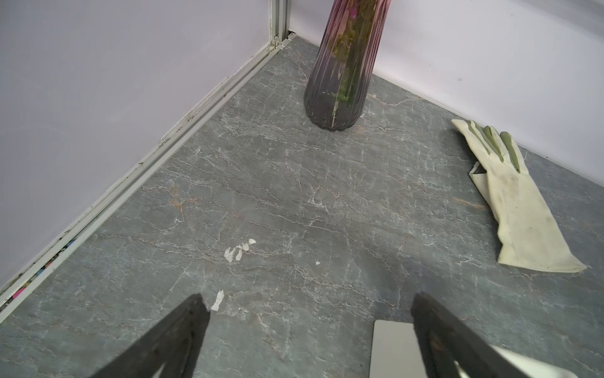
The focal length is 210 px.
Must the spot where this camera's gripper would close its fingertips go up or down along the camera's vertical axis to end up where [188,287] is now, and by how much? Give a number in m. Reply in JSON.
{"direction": "down", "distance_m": 0.055}

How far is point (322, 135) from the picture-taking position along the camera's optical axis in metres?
0.36

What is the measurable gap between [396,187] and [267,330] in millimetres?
256

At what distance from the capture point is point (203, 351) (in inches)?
8.47

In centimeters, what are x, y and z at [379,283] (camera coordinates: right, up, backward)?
(9.4, -11.4, -26.7)

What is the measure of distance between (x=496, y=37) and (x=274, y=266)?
1.632ft

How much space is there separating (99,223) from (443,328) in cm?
34.6

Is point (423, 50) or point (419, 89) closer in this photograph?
point (423, 50)

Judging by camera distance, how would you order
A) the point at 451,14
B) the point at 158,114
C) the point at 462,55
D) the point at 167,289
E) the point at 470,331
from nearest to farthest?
the point at 470,331 < the point at 167,289 < the point at 158,114 < the point at 451,14 < the point at 462,55

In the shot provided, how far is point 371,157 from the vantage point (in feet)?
1.17

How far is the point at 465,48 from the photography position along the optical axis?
0.39 m

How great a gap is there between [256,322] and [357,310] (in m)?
0.12

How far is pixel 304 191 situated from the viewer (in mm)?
309

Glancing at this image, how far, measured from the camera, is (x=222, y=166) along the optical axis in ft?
1.01

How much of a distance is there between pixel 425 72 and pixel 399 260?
1.206 feet

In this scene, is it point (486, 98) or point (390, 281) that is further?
point (486, 98)

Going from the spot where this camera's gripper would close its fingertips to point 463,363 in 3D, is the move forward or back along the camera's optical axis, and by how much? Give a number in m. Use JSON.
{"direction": "back", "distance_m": 0.030}

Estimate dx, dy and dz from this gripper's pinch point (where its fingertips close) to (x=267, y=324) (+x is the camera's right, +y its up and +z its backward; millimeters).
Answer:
(-40, -92, -137)

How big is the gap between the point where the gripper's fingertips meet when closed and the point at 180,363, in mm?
51

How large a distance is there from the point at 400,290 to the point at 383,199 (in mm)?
117

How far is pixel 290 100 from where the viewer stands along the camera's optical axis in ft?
1.27

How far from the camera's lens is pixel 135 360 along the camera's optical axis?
0.06 m

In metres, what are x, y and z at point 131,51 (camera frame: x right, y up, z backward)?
(-0.209, 0.151, -0.254)

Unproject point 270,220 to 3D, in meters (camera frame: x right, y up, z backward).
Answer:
(-0.045, -0.042, -0.284)

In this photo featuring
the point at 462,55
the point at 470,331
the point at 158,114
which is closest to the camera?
the point at 470,331

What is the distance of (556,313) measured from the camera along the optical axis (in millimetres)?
281

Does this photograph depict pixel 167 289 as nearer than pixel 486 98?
Yes
